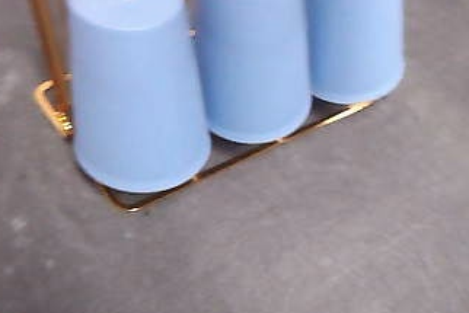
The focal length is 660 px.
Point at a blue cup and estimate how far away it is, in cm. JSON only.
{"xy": [142, 140], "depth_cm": 37.2}
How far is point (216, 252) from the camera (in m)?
0.44
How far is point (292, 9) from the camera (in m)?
0.38
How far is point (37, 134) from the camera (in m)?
0.47
